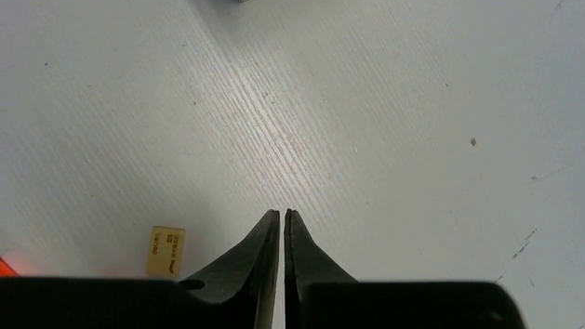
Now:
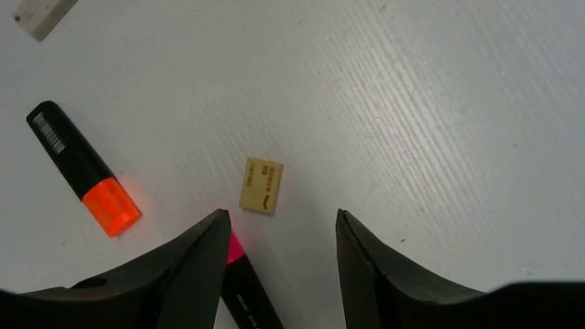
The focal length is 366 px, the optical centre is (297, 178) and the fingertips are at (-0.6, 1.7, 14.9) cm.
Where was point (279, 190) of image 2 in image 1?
[182, 253]
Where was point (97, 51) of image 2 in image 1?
out of view
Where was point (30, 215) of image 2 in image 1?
out of view
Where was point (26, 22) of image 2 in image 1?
out of view
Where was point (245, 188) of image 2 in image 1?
[151, 256]
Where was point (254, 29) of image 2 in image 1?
[151, 106]
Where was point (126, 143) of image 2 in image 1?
[12, 219]
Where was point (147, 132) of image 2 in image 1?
[37, 206]
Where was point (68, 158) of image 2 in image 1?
out of view
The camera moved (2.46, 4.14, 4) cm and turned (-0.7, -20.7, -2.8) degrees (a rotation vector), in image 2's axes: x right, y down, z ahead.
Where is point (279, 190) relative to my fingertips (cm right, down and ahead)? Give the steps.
Same point in image 1: (182, 253)
Lens distortion: small
Without the rotation = (182, 253) rotated by (0.7, 20.7, 2.8) degrees = (315, 243)
Disparity in y = 243 − 190 = 53 px
Pixels from centre = 243 − 178 = 65 px
Depth = (focal length × move down − pixels from centre × move ahead) / disparity = (366 × 4.14 − 65 × 4) / 53 = (1515.24 − 260) / 53 = 1255.24 / 53 = 23.7 cm
Right of the camera = (x − centre x) × depth / focal length = (279 − 297) × 23.7 / 366 = -1.2 cm
Down from the camera = (y − centre y) × depth / focal length = (190 − 178) × 23.7 / 366 = 0.8 cm
From the fingertips = (right, down, depth) − fingertips = (-1.2, 0.8, 23.7) − (-0.6, 1.7, 14.9) = (-0.6, -0.9, 8.8) cm
Between the fingers? no
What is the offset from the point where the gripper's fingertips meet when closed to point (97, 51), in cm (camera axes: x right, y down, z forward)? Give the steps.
Same point in image 1: out of view, so can't triangulate
Depth by eye ≈ 25.5 cm
Right of the camera ≈ -14.2 cm
Down from the camera ≈ -9.0 cm
From the fingertips = (right, down, depth) − fingertips = (-14.2, -9.0, 25.5) − (-0.6, 1.7, 14.9) = (-13.6, -10.7, 10.6) cm
Between the fingers? no
